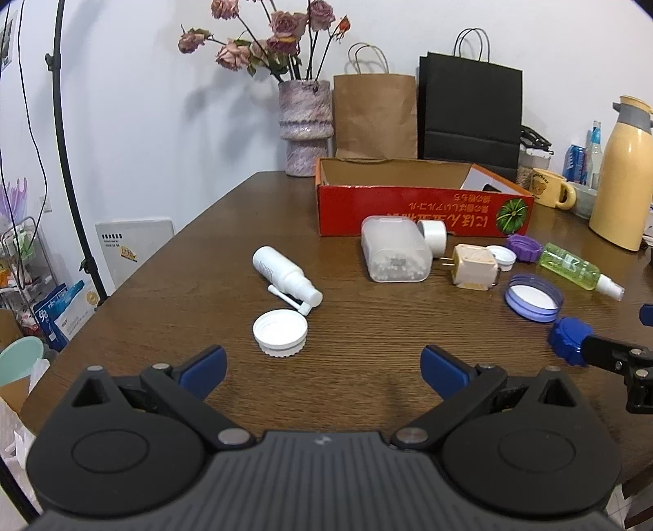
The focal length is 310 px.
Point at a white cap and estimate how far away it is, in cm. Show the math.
Pixel: (280, 331)
Edges: (253, 333), (307, 333)
Apparent size = 307 − 253 = 54 px
True size ≈ 4.0 cm
Distance = focal length × true size / apparent size = 310 × 4.0 / 54 = 23.0 cm
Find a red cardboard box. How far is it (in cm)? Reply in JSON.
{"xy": [474, 201], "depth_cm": 37.9}
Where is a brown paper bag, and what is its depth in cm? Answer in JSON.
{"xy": [375, 108], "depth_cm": 66.5}
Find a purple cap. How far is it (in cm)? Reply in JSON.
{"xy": [527, 248], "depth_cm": 33.5}
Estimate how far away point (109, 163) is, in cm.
86.5
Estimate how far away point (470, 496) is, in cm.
3.9
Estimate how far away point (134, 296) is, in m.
0.292
